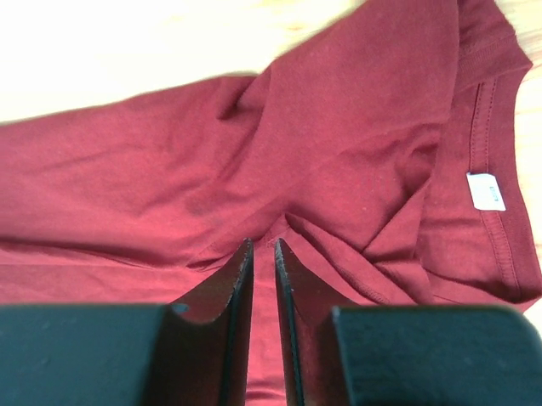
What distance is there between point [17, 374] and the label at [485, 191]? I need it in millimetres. 250 millimetres.
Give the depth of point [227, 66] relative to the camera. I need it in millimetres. 217 millimetres.
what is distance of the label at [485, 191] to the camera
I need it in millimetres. 217 millimetres.
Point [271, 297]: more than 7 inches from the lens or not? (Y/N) Y.
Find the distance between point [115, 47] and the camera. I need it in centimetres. 22.1 centimetres.
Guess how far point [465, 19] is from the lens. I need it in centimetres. 17.9 centimetres.
